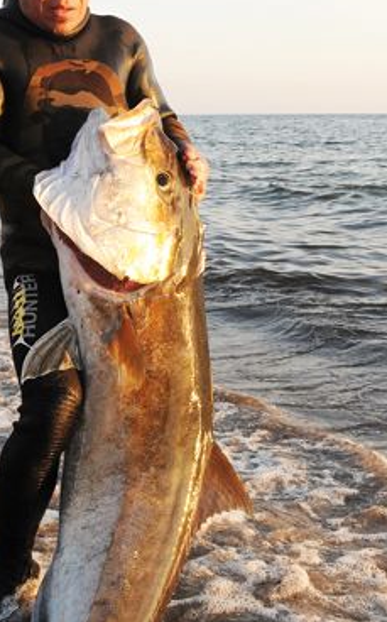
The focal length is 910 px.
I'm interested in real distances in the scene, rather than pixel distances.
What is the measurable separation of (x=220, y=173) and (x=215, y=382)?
25944mm

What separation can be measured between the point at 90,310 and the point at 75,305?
3.6 inches

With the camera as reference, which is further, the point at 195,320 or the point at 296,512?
the point at 296,512

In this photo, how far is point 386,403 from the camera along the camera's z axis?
813 centimetres

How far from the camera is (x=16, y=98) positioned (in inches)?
159

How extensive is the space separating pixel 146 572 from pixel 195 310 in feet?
3.51

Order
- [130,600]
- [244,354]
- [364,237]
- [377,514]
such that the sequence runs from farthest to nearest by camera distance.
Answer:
[364,237]
[244,354]
[377,514]
[130,600]

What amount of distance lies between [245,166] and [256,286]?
2455 centimetres

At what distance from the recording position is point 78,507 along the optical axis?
3699mm

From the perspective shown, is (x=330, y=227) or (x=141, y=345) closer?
(x=141, y=345)

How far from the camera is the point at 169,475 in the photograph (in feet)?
11.9

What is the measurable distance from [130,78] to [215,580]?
2562 millimetres

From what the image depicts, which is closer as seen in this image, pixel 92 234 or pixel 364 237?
pixel 92 234

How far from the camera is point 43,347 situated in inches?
147

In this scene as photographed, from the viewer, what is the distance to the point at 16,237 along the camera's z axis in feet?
13.5

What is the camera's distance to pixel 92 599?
3.49 m

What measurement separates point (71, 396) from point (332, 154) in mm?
41907

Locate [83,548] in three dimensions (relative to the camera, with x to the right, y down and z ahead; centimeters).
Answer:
(-44, 95, 362)

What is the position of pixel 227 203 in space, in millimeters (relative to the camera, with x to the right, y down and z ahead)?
(880, -2817, 24127)

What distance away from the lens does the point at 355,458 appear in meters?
6.69

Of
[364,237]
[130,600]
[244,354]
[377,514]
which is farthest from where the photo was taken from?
[364,237]

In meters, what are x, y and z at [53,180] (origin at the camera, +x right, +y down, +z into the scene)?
(-0.56, -0.52, 3.65)

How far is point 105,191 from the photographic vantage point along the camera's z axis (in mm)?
3596
